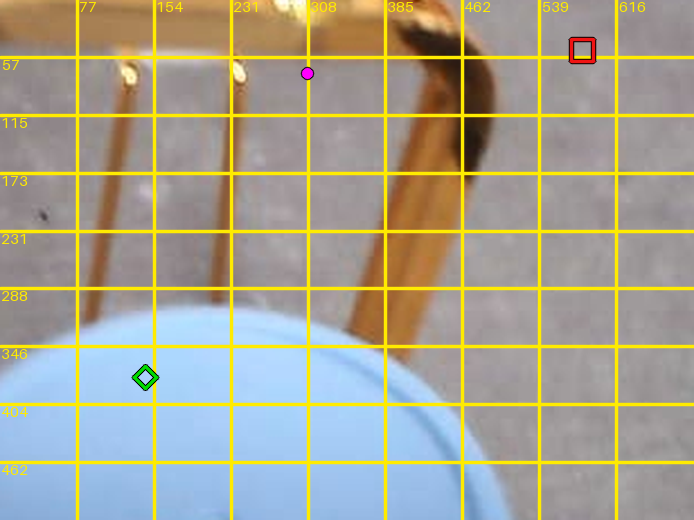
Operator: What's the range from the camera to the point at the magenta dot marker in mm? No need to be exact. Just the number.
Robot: 455
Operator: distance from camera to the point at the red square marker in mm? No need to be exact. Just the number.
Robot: 510
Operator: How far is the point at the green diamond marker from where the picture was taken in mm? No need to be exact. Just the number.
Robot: 110
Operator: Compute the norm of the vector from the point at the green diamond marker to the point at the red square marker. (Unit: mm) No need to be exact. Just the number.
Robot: 436
